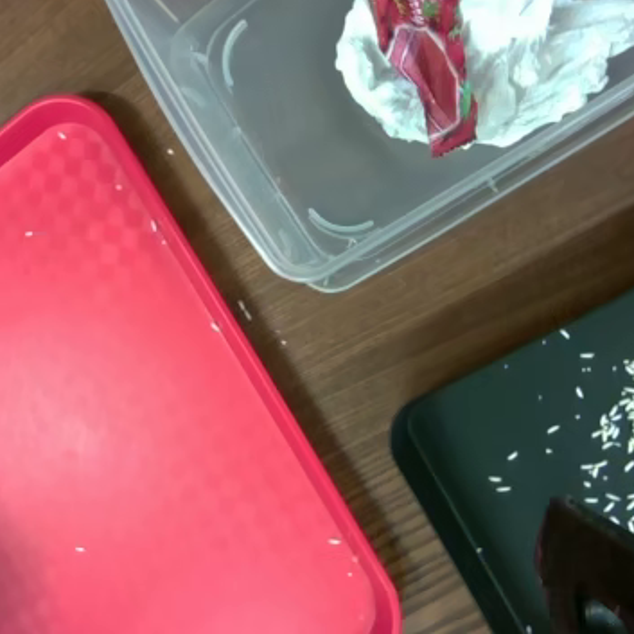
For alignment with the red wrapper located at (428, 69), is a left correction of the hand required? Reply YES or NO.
NO

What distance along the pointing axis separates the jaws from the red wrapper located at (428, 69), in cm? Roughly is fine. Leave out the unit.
24

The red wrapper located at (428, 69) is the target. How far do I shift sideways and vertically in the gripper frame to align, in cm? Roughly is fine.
right: 8, up: 6

